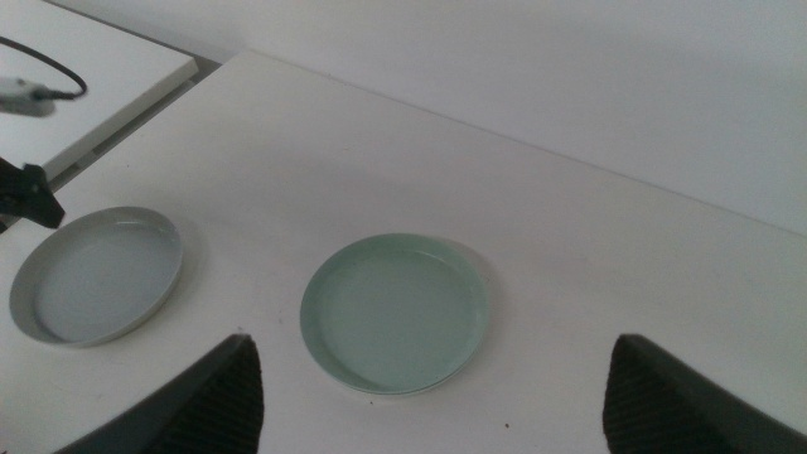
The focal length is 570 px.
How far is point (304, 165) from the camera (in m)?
0.742
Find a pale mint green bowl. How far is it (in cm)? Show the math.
Position in the image: (394, 310)
Edge pixels: (300, 314), (488, 314)
Apparent size = 488 - 300 = 188 px
Physical size ≈ 18.6 cm
Depth = focal length * physical size / apparent size = 570 * 18.6 / 188 = 56.4 cm
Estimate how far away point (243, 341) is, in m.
0.112
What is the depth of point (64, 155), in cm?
79.2
